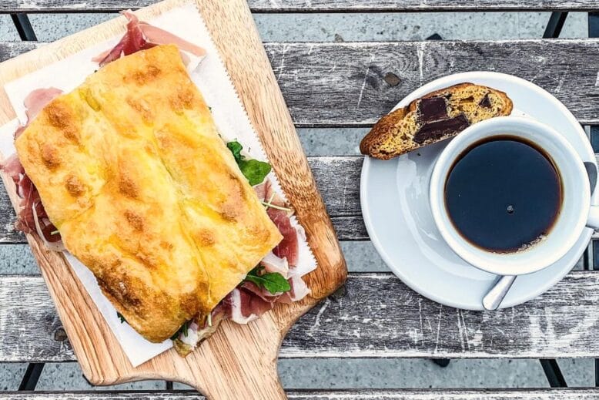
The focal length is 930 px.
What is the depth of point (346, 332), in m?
0.64
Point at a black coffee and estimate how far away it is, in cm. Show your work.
Pixel: (503, 193)
Endpoints: (445, 201), (560, 186)
Size in the image = √((560 − 445)² + (201 − 186)²) = 116 px
Actual size ≈ 7.2 cm
Distance from the camera = focal length × actual size ÷ size in the image = 930 × 7.2 ÷ 116 = 57.7 cm
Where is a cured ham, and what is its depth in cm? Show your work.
Pixel: (144, 41)
Endpoints: (92, 58), (205, 50)
Size in the image = √((205 − 92)² + (58 − 50)²) = 113 px
Actual size ≈ 7.4 cm
Distance from the camera = focal length × actual size ÷ size in the image = 930 × 7.4 ÷ 113 = 60.9 cm
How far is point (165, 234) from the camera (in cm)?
56.8
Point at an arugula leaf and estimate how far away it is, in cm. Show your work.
Pixel: (269, 280)
Endpoints: (248, 273), (290, 288)
Size in the image = √((290 − 248)² + (288 − 273)²) = 45 px
Actual size ≈ 2.9 cm
Distance from the camera = focal length × actual size ÷ size in the image = 930 × 2.9 ÷ 45 = 59.9 cm
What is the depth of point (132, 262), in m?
0.57
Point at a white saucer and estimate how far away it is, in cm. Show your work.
Pixel: (418, 226)
Endpoints: (402, 280), (540, 88)
Size in the image = √((540 − 402)² + (280 − 88)²) = 236 px
Actual size ≈ 15.2 cm
Distance from the camera = focal length × actual size ÷ size in the image = 930 × 15.2 ÷ 236 = 59.9 cm
